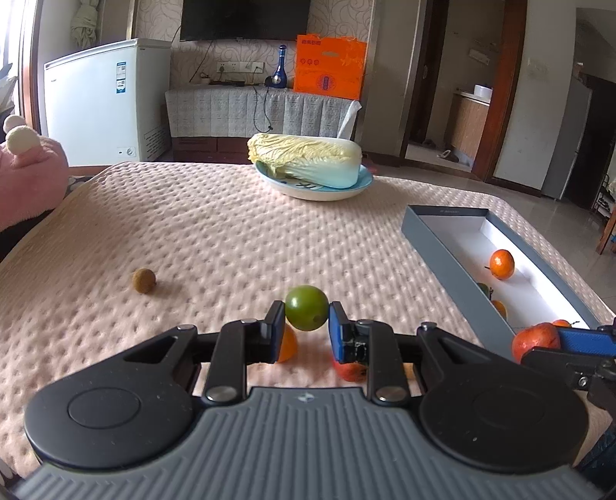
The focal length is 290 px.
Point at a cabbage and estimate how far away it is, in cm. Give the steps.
Location: (330, 162)
Opposite edges: (300, 178), (307, 136)
Apparent size = √((307 − 300)² + (178 − 136)²) = 43 px
Real size ≈ 7.2 cm
Depth = focal length × real size ÷ apparent size = 290 × 7.2 ÷ 43 = 48.6 cm
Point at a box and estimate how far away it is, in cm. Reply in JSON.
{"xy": [328, 65], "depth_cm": 147.1}
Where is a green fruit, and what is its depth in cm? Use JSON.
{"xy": [307, 304], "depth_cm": 14.9}
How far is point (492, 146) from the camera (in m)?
2.196
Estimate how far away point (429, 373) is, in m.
0.073
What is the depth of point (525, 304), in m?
0.284
